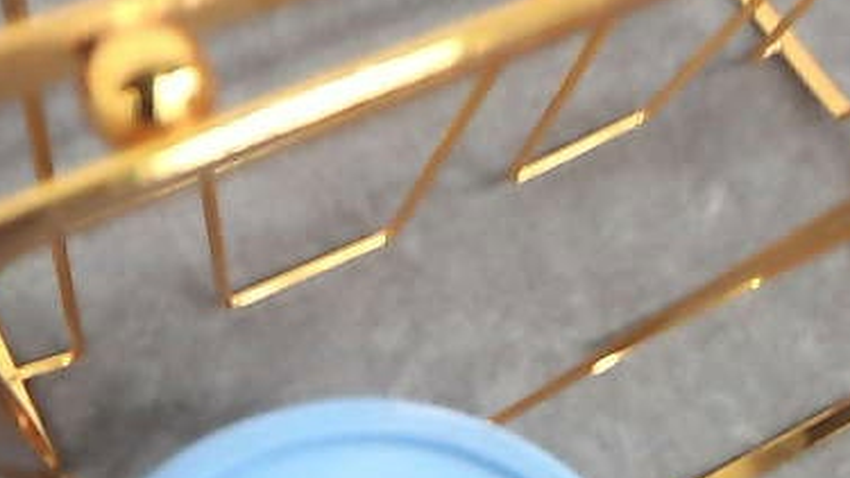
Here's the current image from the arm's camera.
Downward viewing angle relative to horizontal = 64 degrees
